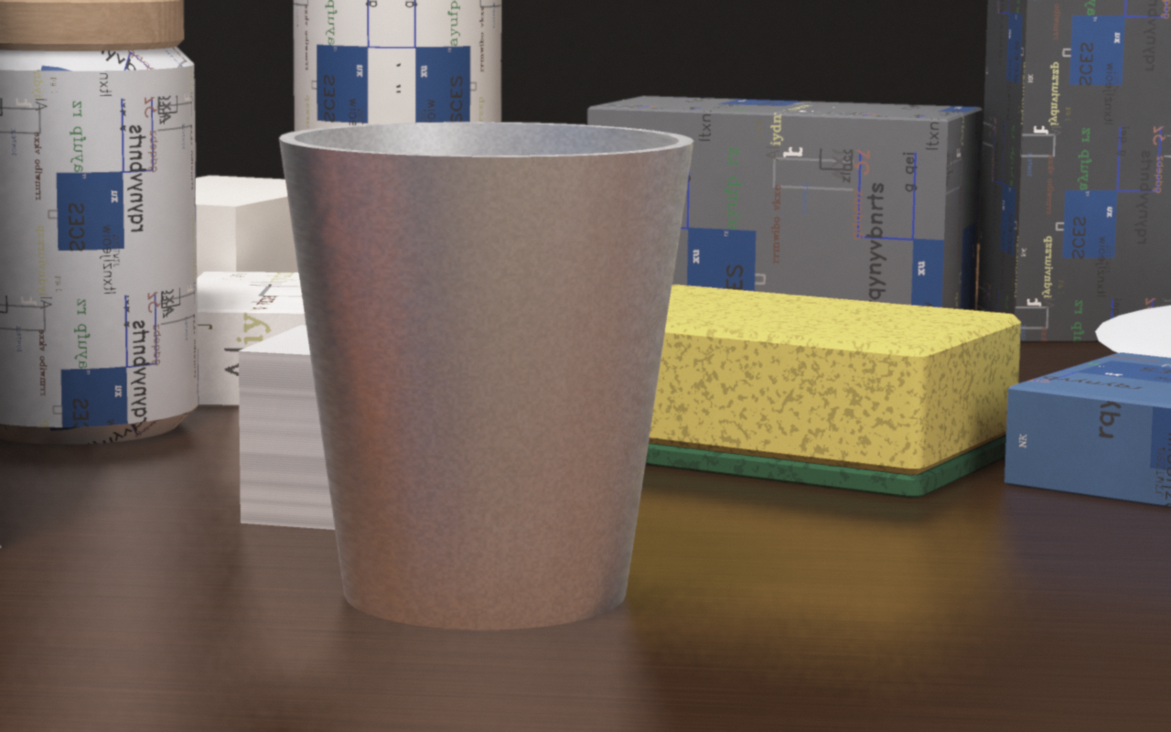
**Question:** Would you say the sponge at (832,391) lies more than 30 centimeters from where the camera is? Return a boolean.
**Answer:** true

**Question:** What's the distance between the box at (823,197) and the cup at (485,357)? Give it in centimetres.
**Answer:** 40.9 centimeters

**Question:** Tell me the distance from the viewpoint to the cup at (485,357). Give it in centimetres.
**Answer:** 52.8 centimeters

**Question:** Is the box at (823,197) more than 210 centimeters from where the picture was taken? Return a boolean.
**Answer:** false

